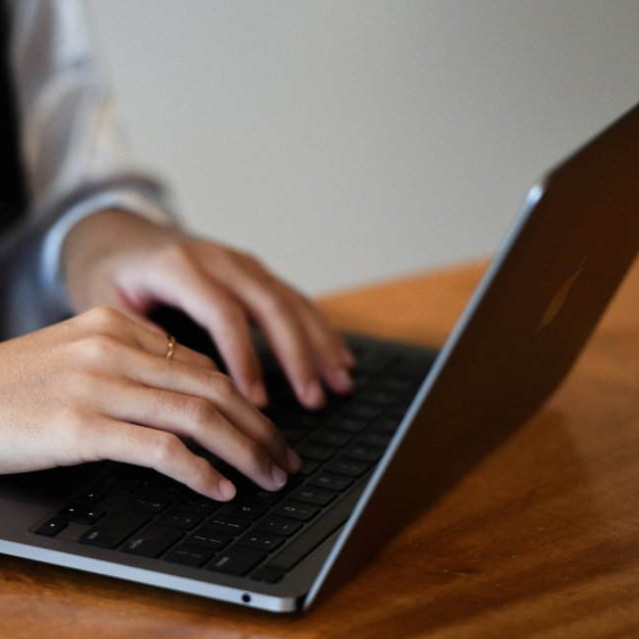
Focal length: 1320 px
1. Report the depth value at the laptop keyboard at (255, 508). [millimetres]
Along the camera's viewing axis, the laptop keyboard at (255, 508) is 574 mm out.
